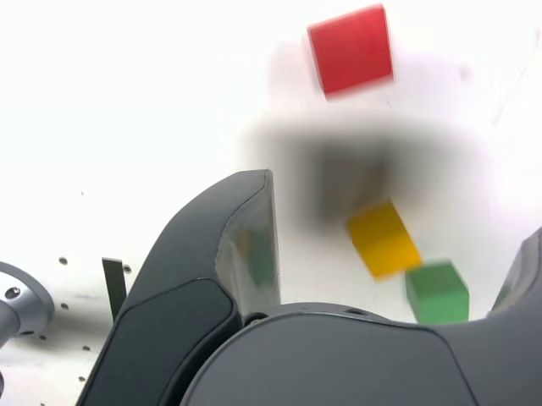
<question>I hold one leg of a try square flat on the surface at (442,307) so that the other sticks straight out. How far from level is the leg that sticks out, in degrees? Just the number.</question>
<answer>88</answer>
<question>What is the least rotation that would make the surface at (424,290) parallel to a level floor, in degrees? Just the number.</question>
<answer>90</answer>
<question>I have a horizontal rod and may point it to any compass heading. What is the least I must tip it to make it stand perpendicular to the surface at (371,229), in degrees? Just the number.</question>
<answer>19</answer>
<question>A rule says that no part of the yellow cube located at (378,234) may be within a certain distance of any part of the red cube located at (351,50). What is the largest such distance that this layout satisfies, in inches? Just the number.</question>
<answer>4.4</answer>
